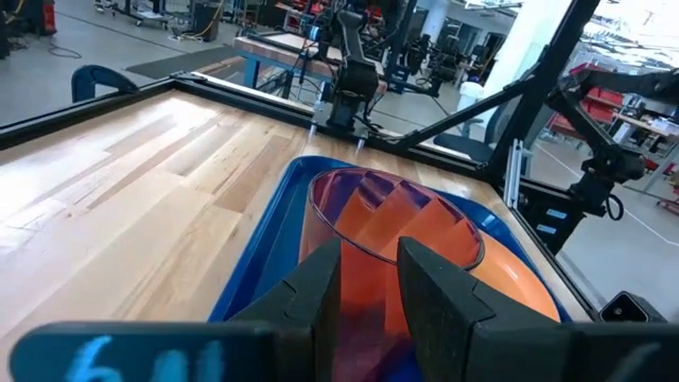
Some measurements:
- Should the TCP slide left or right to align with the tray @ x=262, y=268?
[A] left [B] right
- [A]
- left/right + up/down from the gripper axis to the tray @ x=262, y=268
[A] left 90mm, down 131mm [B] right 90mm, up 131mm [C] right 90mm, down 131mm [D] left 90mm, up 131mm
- [A]
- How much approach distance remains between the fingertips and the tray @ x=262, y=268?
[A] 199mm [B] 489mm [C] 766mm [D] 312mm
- [A]
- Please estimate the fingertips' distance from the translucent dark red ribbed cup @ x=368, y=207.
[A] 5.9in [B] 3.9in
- [B]
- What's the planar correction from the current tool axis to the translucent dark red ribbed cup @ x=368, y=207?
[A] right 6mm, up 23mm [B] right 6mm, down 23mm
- [B]
